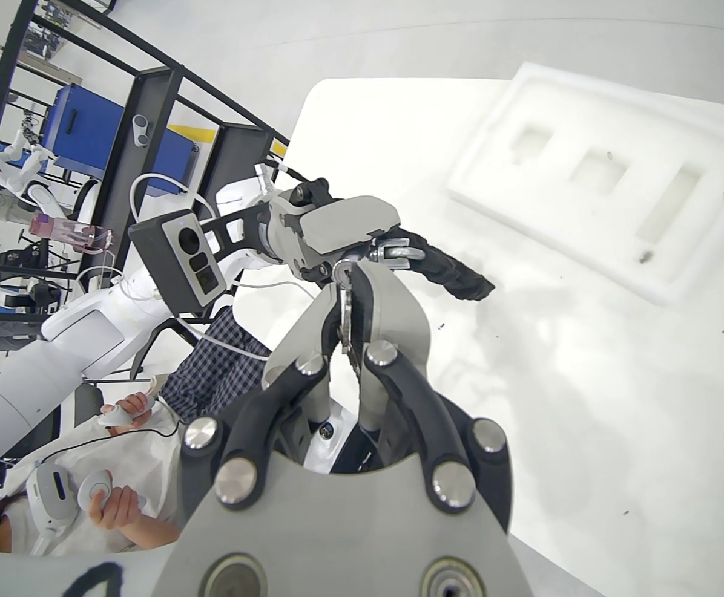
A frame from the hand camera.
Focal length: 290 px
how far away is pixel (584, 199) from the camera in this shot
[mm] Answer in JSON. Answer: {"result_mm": 343}
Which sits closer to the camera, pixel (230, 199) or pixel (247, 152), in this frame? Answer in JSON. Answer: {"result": "pixel (230, 199)"}
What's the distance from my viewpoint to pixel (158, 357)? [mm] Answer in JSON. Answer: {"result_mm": 2005}
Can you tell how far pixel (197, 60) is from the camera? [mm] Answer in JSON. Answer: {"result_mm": 2265}
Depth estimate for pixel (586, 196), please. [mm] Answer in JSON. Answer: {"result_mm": 342}
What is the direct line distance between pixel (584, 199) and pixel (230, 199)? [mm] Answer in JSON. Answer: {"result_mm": 431}
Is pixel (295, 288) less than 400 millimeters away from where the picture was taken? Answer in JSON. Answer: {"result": false}
